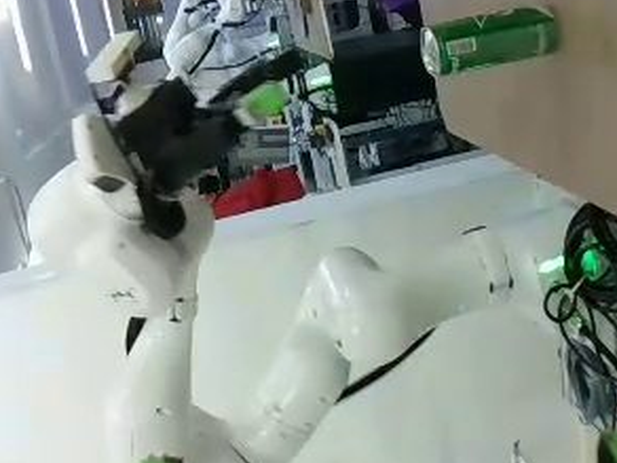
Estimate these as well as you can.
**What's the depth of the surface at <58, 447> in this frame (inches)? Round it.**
The surface at <58, 447> lies at roughly 83in from the camera.

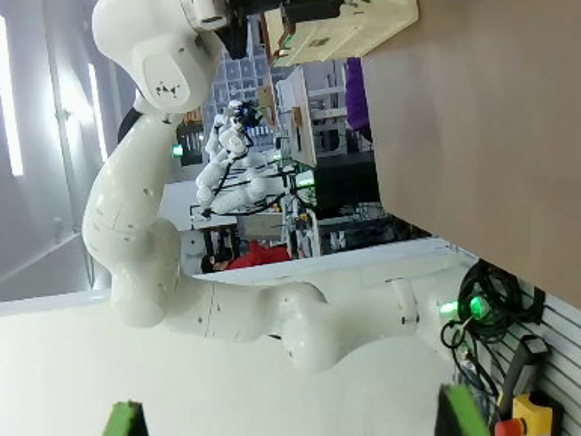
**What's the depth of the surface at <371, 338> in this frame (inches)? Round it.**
The surface at <371, 338> lies at roughly 40in from the camera.

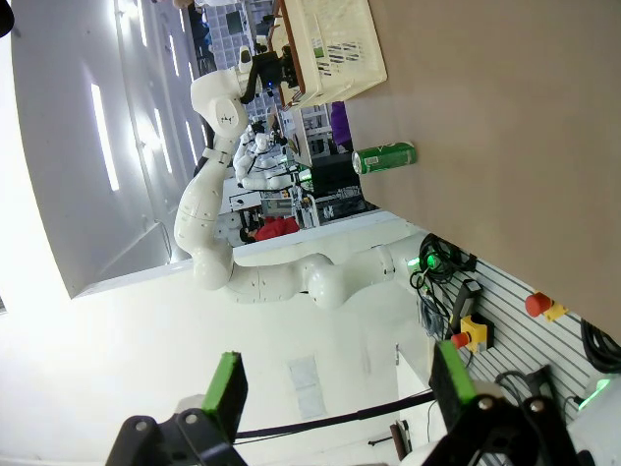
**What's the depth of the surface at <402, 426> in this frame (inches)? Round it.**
The surface at <402, 426> lies at roughly 56in from the camera.

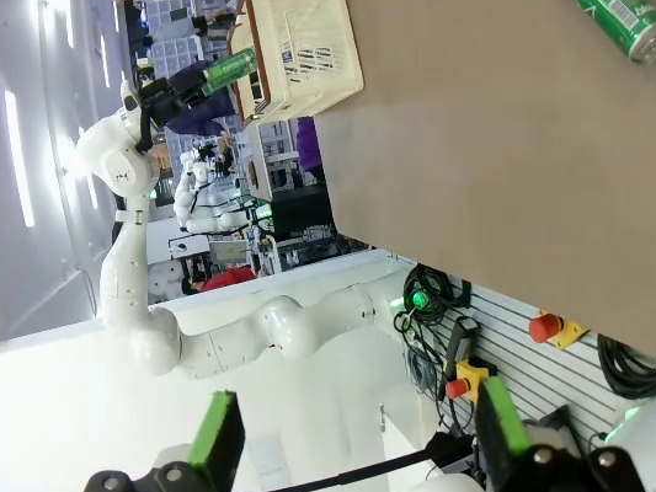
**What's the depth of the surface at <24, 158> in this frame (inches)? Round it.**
The surface at <24, 158> lies at roughly 112in from the camera.

